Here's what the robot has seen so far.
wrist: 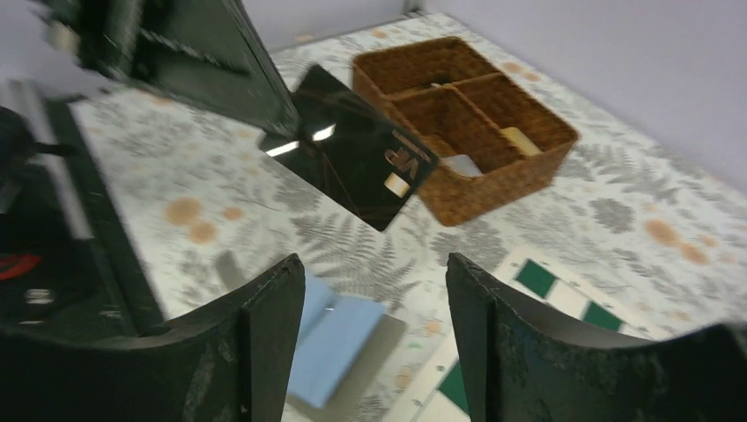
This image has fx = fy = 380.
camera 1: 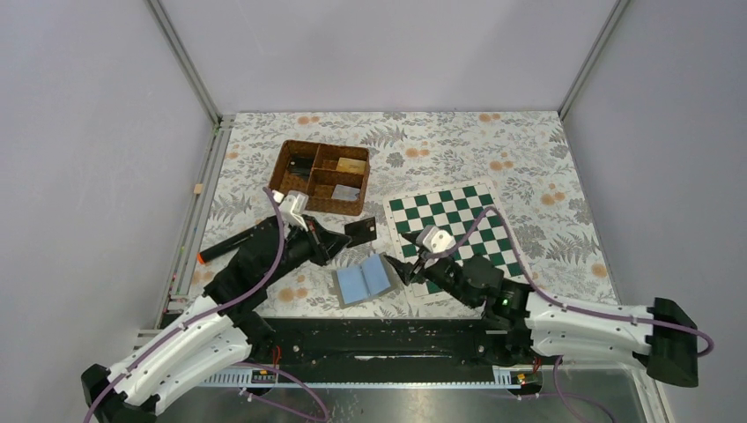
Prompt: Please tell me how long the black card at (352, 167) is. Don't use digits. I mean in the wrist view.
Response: Seven centimetres

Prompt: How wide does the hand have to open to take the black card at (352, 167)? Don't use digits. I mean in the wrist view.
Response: Five centimetres

